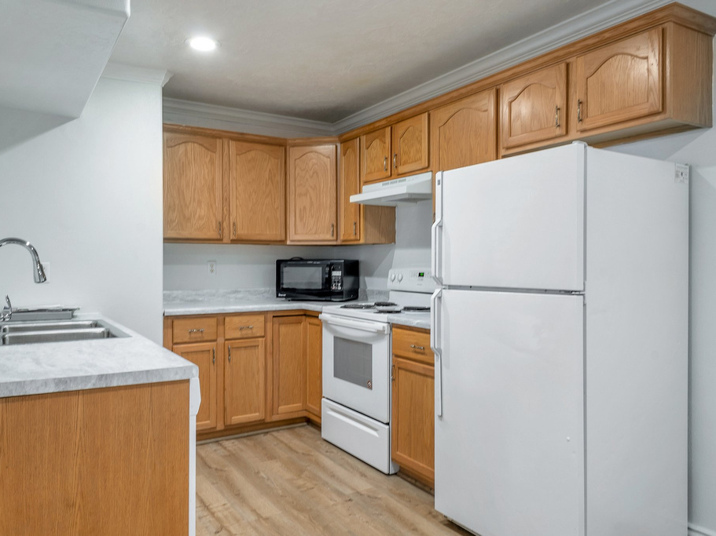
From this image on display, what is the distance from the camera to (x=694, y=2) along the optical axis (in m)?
2.22

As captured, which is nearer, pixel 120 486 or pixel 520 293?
pixel 120 486

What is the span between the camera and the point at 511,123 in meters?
2.65

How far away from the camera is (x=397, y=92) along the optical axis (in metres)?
3.75

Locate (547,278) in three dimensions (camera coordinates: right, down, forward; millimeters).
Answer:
(690, 40, 1964)

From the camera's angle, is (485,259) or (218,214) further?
(218,214)

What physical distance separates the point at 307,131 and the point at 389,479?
9.53 ft

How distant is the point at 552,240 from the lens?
6.37ft

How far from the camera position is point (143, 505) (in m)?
1.36

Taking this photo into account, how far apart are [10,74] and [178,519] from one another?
196 centimetres

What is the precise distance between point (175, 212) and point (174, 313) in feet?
2.38

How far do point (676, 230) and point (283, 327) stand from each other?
8.13ft

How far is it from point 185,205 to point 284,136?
1.18m

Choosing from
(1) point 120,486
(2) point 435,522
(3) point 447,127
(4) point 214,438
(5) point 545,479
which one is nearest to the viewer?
(1) point 120,486

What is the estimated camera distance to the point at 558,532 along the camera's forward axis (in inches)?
75.9

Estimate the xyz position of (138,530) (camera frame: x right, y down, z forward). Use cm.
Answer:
(-55, 66, 135)

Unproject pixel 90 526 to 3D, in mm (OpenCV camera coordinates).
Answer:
(-650, 628, 1300)

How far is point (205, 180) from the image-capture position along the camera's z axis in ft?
12.3

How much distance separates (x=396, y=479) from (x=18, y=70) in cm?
265

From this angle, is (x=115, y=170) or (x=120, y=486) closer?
(x=120, y=486)

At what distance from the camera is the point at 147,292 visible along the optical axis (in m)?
3.25

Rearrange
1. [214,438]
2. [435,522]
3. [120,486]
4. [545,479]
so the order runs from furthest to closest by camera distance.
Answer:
[214,438] → [435,522] → [545,479] → [120,486]

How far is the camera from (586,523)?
6.11ft
